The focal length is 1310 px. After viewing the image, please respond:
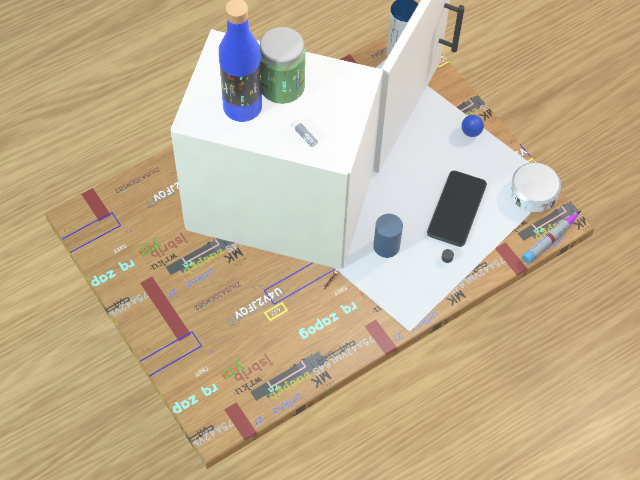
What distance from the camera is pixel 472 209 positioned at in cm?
224.4

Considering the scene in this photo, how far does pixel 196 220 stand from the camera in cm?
218.3

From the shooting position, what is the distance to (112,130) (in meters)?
3.258

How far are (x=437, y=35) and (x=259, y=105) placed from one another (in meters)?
0.453

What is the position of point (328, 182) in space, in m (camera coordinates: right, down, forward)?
(0.013, -0.086, 1.965)

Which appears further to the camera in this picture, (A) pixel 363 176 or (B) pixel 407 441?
(B) pixel 407 441

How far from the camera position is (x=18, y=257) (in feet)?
10.095

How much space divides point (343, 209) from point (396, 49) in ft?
0.874

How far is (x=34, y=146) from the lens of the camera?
3231mm

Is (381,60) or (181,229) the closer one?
(181,229)

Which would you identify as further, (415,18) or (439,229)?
(439,229)

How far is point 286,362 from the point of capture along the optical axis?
210.8cm

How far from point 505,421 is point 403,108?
3.075 ft

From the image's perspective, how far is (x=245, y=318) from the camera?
2.145m

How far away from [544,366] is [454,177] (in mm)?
840

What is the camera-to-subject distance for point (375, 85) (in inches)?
79.24

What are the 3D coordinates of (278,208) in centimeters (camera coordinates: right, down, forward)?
(-6.6, -5.0, 207.3)

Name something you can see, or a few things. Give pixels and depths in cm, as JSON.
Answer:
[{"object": "battery", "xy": [304, 133], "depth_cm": 195.1}, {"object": "cylinder", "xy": [387, 235], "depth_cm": 214.3}]
